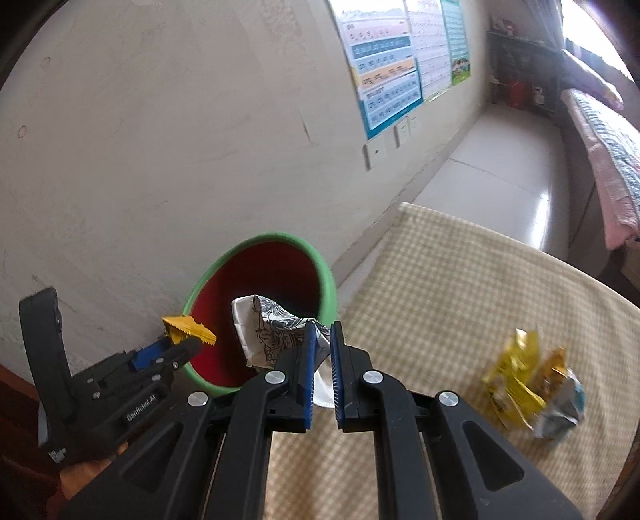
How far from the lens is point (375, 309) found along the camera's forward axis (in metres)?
0.285

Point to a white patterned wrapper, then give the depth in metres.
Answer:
[272, 332], 0.135 metres

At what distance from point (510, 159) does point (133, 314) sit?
67.03 inches

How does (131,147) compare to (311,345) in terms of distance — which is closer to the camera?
(311,345)

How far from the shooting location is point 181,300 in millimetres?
449

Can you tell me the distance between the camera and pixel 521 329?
0.212 m

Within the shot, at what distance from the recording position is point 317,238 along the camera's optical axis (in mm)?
671

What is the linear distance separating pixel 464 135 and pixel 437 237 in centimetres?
134.6

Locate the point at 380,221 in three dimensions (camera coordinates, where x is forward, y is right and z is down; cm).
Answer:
(85.6, 21.5, -17.6)

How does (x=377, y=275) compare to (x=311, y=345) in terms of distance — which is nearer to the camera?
(x=311, y=345)

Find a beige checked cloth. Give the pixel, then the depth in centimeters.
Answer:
(440,280), 28.0 centimeters

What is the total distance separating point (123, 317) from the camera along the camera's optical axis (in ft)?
1.177

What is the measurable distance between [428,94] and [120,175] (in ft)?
3.369

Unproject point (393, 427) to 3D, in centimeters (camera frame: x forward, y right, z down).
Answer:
(5.6, 2.0, 4.3)

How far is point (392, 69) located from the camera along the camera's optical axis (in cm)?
53.6

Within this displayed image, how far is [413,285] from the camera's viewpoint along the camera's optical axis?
0.950 ft

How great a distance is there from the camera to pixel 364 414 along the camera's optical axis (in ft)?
0.220

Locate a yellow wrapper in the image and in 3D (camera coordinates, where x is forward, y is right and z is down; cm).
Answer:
(188, 328), at (19.1, -11.6, 5.2)

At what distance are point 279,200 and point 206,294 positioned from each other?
25.7 cm

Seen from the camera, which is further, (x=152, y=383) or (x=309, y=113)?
(x=309, y=113)
